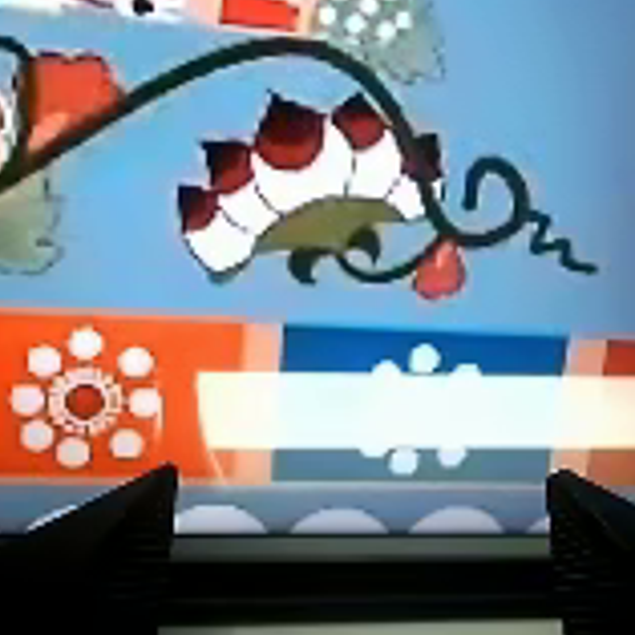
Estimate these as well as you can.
Prompt: I need the depth offset of the point at (511,584) relative to the point at (155,361), please. Measure in centimetres. Digits only.
Response: 6.3

Prompt: Roughly how far is the point at (495,26) from the point at (341,463) in the actual scene? Measure in centimetres. Digits only.
Response: 20.8

Prompt: Between the point at (155,361) and the point at (511,584), how far is it? Measure in centimetres. Digits only.
Response: 21.8

Prompt: How far back from the lens is the point at (188,10)? Measure in centimetres. Digits only.
Response: 38.2

Prompt: The point at (188,10) is how far from the point at (196,147)? Measure in centimetres. Digits only.
Response: 5.4

Prompt: I'm checking: the point at (107,208) further than 88 centimeters from the camera? Write 1 for yes and 0 for no.
Response: 0

